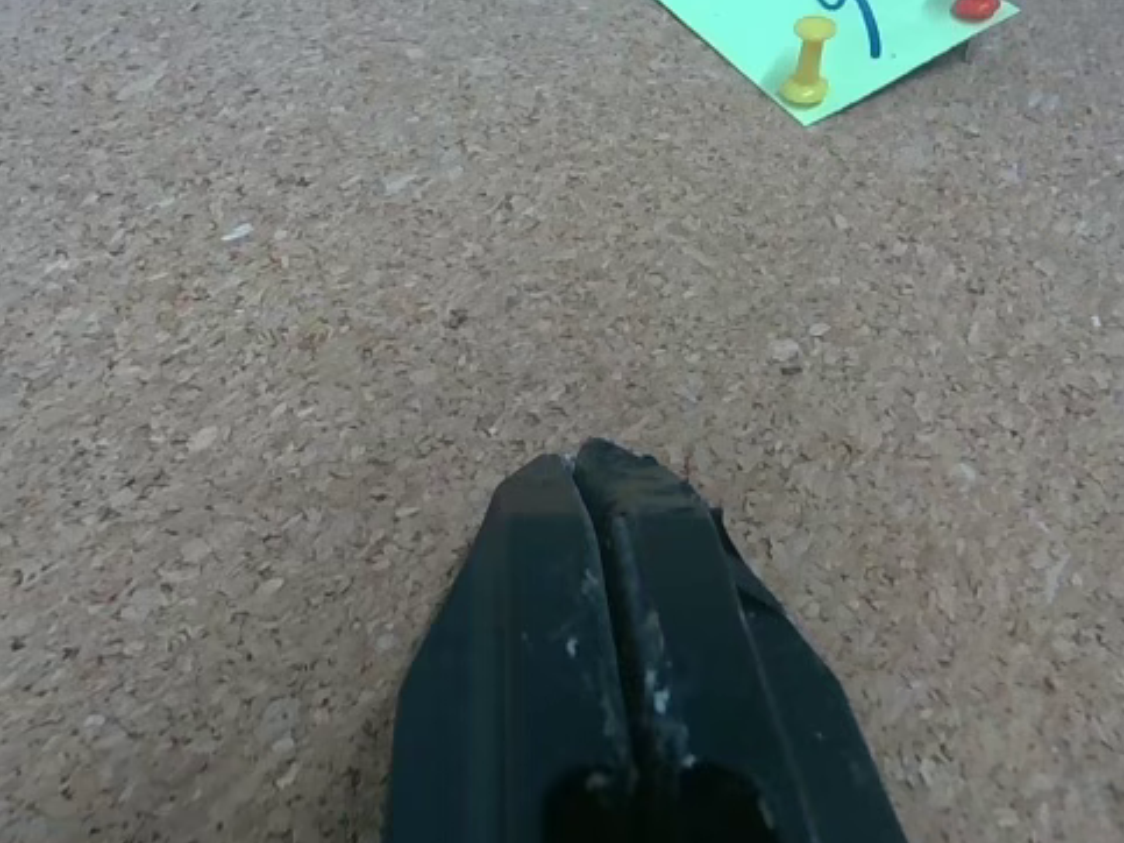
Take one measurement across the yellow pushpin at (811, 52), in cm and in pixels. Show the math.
Physical size ≈ 1.4 cm
Edge pixels: (800, 103), (820, 16)
Apparent size = √((820 − 800)² + (103 − 16)²) = 89 px
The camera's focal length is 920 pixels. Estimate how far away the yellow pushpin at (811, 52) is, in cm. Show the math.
Depth = focal length × physical size ÷ apparent size = 920 × 1.4 ÷ 89 = 14.5 cm
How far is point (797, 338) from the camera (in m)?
0.123
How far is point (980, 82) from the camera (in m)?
0.167
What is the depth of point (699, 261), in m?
0.131
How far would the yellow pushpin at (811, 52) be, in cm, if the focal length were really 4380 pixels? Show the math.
Depth = focal length × physical size ÷ apparent size = 4380 × 1.4 ÷ 89 = 68.9 cm
